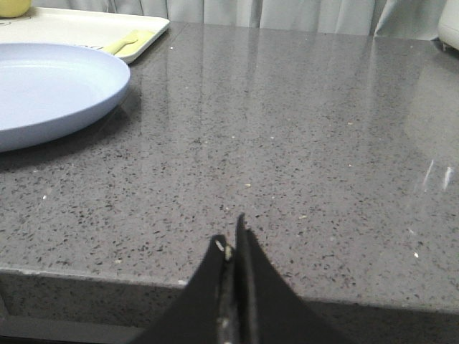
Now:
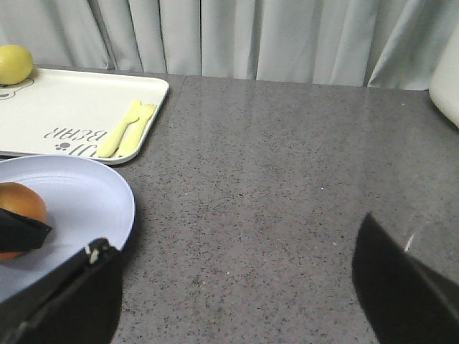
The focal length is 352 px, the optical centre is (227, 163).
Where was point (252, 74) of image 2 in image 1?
[255, 23]
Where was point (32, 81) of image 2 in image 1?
[29, 17]
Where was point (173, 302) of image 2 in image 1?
[169, 155]
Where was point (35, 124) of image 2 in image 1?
[28, 39]
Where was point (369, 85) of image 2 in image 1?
[376, 35]
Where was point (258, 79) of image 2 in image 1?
[261, 27]
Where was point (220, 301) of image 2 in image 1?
[223, 156]
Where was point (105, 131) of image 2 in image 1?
[101, 46]
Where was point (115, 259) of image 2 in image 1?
on the gripper
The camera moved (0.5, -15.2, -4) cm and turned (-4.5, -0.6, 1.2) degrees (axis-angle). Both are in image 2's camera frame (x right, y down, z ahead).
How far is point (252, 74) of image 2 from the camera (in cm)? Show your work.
Same point in image 1: (255, 23)
Lens distortion: small
Without the rotation = (255, 23) rotated by (4.5, 0.6, -1.2) degrees = (256, -11)
Parallax in y = -11 - 74 = -85 px
Pixels from centre = -11 - 163 = -174 px
Depth = (focal length × move down - pixels from centre × move ahead) / parallax = (352 × (-15.2) - (-174) × (-4)) / (-85) = (-5350.4 - 696) / (-85) = -6046.4 / (-85) = 71.1 cm
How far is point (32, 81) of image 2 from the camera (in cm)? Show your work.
Same point in image 1: (29, 17)
Lens distortion: small
Without the rotation = (29, 17) rotated by (4.5, 0.6, -1.2) degrees = (23, -11)
Parallax in y = -11 - 81 = -92 px
Pixels from centre = -11 - 163 = -174 px
Depth = (focal length × move down - pixels from centre × move ahead) / parallax = (352 × (-15.2) - (-174) × (-4)) / (-92) = (-5350.4 - 696) / (-92) = -6046.4 / (-92) = 65.7 cm
